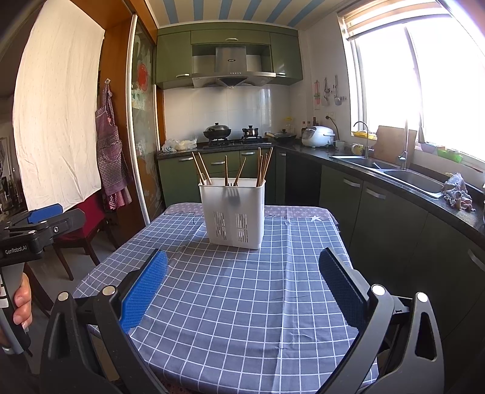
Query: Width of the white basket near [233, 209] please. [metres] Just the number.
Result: 0.137
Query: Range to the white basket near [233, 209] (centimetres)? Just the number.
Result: 39.8
